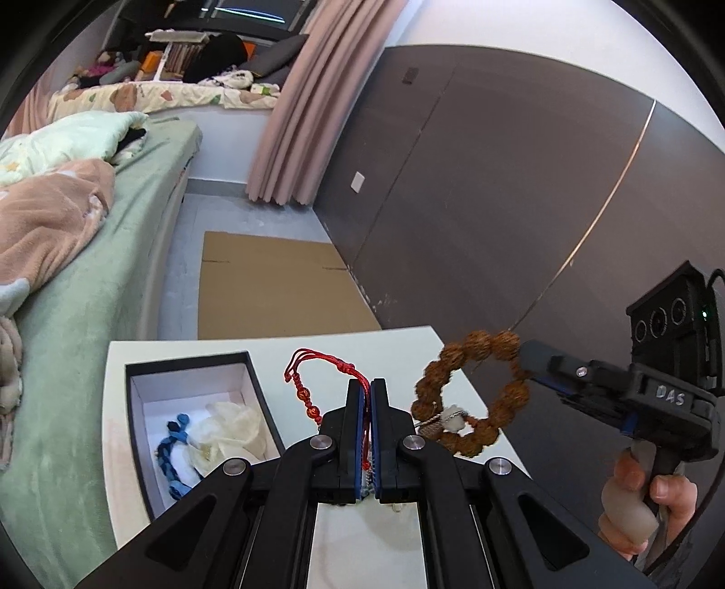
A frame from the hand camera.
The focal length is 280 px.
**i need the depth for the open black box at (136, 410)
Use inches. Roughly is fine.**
~6 in.

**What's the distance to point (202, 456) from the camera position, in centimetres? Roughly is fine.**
~17 cm.

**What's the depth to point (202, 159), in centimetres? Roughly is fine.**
~119 cm.

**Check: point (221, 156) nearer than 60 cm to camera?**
No.

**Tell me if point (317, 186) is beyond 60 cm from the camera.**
Yes.

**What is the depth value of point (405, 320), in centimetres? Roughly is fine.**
~100 cm.

